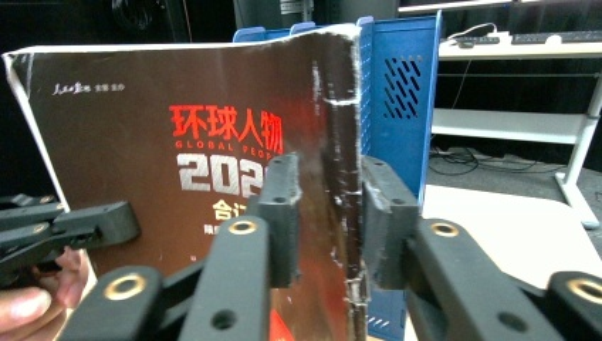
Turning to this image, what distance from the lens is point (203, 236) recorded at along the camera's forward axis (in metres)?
0.19

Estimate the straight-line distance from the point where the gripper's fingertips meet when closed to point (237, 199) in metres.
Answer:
0.09

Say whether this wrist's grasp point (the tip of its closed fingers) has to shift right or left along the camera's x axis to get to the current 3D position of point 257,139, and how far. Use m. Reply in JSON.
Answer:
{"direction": "left", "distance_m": 0.031}

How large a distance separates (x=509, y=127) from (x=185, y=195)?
1.88 meters

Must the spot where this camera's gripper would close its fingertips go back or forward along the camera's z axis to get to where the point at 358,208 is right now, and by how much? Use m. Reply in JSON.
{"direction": "back", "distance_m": 0.033}

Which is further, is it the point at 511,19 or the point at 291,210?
the point at 511,19

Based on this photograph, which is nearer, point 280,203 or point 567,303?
point 567,303

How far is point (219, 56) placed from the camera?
0.15m

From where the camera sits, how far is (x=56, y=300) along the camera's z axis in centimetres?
19.9

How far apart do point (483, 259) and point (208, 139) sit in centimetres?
14.5

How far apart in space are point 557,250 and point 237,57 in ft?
1.45

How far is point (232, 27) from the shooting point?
140.9 centimetres

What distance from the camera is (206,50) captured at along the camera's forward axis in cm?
15.1

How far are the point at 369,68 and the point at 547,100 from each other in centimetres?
172.7

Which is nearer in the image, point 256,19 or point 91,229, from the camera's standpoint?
point 91,229

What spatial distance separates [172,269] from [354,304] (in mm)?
153

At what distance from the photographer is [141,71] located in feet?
0.51

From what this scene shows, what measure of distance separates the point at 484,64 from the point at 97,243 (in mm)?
1913

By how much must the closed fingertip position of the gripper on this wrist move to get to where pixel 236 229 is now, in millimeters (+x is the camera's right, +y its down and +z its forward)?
(-24, 7, -41)

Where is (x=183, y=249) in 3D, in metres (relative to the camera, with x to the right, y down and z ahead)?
(-0.074, 0.050, 0.196)

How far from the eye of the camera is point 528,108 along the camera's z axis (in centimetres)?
167.2

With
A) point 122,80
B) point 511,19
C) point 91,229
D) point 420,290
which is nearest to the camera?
point 420,290

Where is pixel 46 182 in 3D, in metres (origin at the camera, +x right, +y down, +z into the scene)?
(-0.963, 0.046, 1.160)

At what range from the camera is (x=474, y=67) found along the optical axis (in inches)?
65.21

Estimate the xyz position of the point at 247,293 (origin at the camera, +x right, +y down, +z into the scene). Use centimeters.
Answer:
(-0.9, 2.1, 5.2)

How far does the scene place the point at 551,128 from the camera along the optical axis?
1543 mm

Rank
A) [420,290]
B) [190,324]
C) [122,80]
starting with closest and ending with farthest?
[190,324], [420,290], [122,80]
